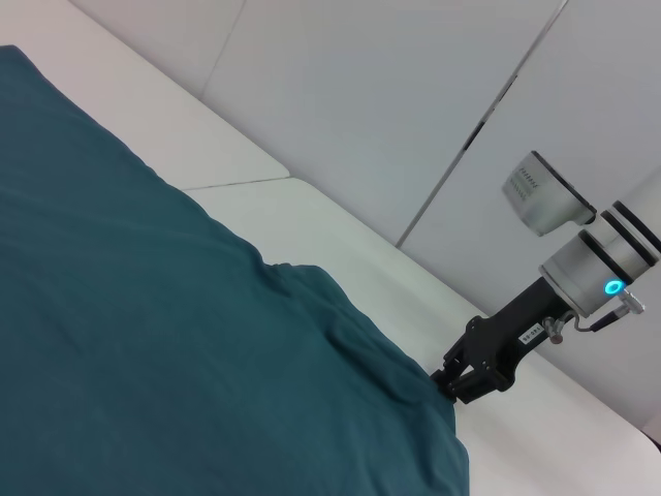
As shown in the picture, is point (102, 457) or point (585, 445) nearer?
point (102, 457)

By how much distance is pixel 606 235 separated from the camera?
1.557 feet

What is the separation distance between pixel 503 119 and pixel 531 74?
0.199 ft

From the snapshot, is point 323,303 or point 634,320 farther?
point 634,320

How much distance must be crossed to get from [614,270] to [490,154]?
1.218 ft

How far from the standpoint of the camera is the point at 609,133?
75.6cm

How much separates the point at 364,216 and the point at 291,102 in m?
0.194

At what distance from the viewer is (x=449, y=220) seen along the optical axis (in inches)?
33.36

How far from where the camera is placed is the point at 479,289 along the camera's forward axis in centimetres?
84.8

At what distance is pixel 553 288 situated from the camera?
0.497m

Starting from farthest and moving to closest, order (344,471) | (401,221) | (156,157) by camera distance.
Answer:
(401,221), (156,157), (344,471)

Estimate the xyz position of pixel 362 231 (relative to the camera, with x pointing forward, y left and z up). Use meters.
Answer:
(0.855, -0.053, 0.027)

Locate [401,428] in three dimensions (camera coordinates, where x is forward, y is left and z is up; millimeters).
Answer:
(499, -61, -140)

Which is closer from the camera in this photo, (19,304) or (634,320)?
(19,304)

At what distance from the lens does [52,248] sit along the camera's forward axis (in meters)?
0.461

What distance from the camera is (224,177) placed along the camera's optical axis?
75.9 centimetres

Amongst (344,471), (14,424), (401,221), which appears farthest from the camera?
(401,221)

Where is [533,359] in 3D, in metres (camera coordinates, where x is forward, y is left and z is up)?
(0.794, -0.263, -0.135)

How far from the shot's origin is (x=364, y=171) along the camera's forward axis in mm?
882

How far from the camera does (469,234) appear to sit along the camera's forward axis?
0.840 m

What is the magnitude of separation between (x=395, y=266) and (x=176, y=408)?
1.530 ft

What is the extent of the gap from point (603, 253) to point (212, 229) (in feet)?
1.146

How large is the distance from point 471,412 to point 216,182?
378 mm
